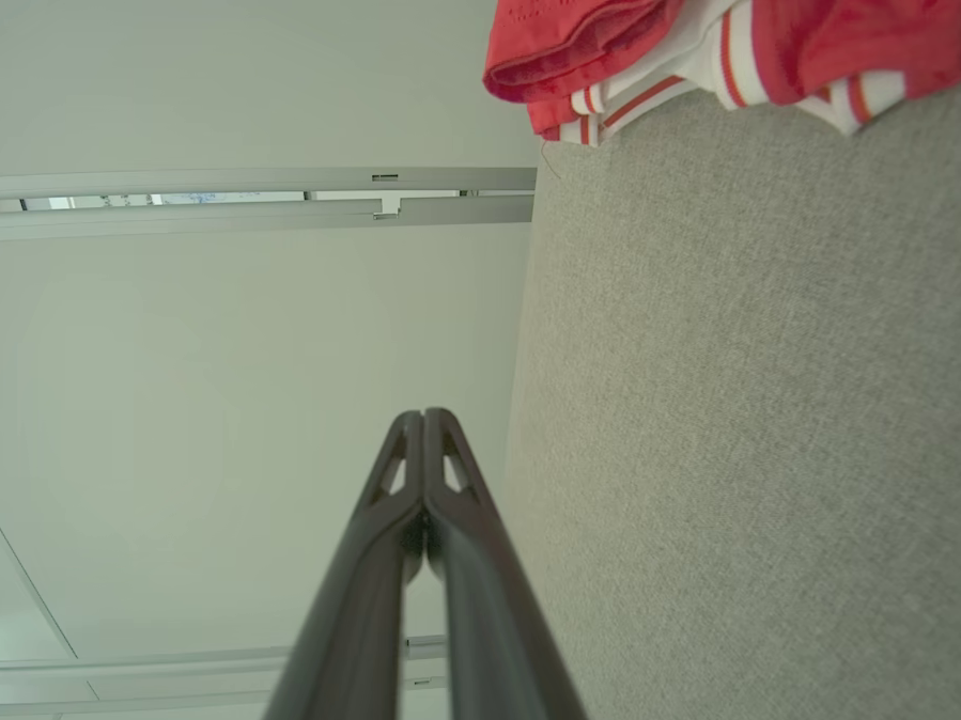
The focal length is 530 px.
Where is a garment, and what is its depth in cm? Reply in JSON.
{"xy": [561, 41], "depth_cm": 17.5}
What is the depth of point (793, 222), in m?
0.162
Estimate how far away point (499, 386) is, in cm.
89.9
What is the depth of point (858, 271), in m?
0.142
